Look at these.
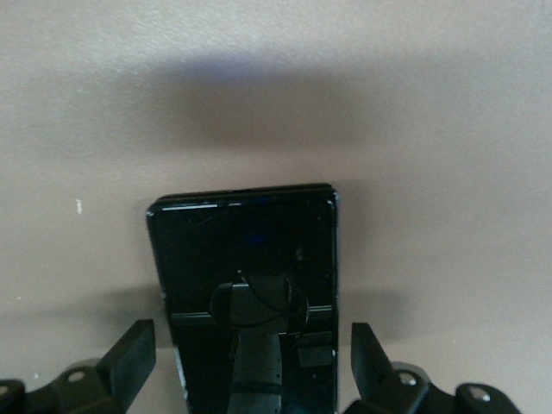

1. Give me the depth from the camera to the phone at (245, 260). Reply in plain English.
Roughly 0.129 meters.
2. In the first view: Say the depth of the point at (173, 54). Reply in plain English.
0.111 meters.
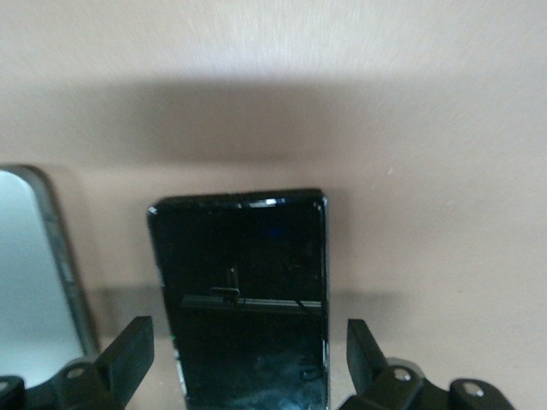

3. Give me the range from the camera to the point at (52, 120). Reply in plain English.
I'd estimate 0.124 meters.
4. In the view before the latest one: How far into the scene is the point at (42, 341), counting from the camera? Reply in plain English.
About 0.150 meters from the camera.
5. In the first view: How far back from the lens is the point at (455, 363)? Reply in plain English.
It's 0.167 meters away.
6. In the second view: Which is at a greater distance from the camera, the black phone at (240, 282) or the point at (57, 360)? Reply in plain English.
My answer is the point at (57, 360).
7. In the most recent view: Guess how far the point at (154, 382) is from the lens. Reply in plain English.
About 0.169 meters.
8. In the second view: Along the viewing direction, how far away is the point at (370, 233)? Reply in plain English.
About 0.139 meters.
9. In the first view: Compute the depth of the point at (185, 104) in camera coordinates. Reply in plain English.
About 0.117 meters from the camera.
